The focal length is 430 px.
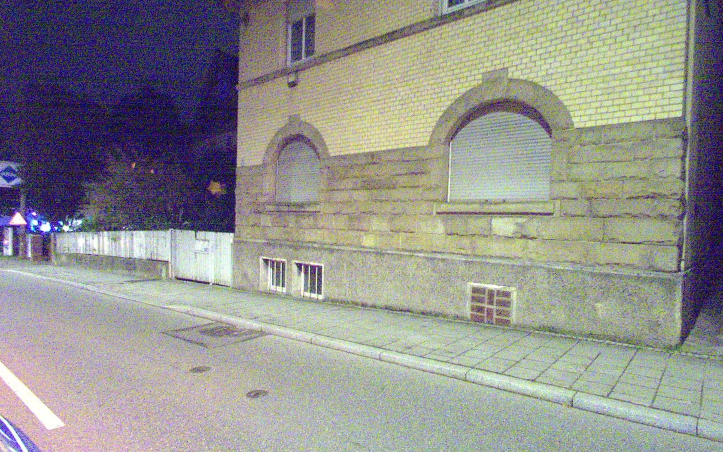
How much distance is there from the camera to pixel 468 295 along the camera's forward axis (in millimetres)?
6593

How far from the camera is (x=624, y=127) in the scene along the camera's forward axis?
5.32m

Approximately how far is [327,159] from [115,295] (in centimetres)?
649

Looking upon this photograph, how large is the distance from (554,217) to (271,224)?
6.20 metres

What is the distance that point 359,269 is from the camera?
26.5 ft

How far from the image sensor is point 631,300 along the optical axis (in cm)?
518

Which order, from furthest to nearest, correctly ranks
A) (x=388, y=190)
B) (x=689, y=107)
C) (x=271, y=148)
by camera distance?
(x=271, y=148) > (x=388, y=190) > (x=689, y=107)

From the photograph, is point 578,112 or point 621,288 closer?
point 621,288

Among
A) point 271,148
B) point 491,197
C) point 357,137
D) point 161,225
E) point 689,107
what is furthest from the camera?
point 161,225

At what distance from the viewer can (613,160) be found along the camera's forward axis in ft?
17.7

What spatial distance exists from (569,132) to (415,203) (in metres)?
2.59

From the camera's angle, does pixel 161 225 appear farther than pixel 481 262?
Yes

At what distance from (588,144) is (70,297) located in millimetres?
11739

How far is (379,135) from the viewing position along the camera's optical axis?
791 cm

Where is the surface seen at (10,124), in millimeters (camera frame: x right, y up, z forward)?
(-21745, 6088, 26505)

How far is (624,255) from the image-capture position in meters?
5.30

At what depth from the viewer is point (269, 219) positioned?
10023 millimetres

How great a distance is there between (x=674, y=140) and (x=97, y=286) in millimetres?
13492

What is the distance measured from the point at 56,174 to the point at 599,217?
31.4 meters

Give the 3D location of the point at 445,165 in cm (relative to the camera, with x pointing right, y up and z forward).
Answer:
(139, 97, 708)

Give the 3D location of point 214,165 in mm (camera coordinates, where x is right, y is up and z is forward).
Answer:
(-8342, 3307, 24182)

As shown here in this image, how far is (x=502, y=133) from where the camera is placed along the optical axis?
6.62 meters

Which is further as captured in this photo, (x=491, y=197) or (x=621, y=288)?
(x=491, y=197)
